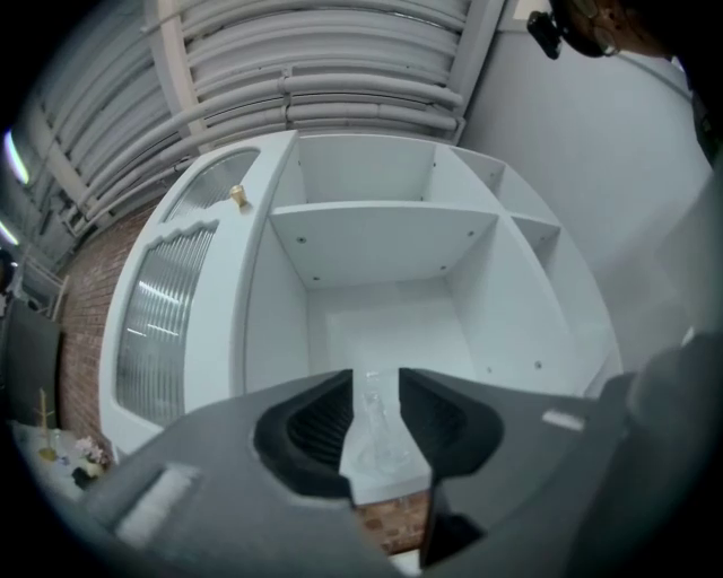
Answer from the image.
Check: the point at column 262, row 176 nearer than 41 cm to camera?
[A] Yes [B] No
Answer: A
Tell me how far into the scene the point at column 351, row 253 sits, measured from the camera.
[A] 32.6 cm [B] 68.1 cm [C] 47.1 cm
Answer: A
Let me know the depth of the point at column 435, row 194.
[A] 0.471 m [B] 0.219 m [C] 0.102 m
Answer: A
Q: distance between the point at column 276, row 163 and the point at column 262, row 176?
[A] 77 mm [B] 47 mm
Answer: B
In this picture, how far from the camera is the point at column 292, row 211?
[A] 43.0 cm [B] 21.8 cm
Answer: B
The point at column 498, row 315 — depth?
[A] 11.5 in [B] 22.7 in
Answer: A
